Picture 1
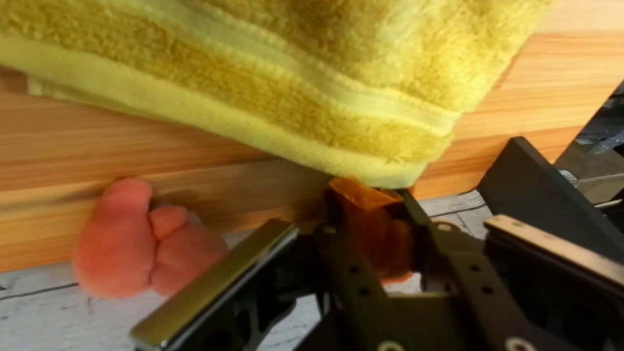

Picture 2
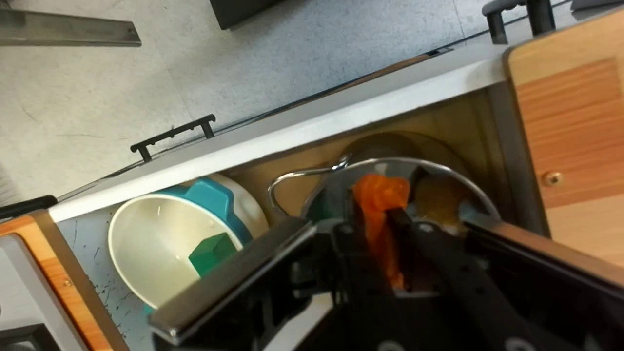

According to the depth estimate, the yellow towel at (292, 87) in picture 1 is 10.9 centimetres from the camera.
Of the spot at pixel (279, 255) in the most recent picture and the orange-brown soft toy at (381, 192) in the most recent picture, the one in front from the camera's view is the spot at pixel (279, 255) in the most recent picture.
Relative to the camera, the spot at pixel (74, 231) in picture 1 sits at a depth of 15.2 centimetres.
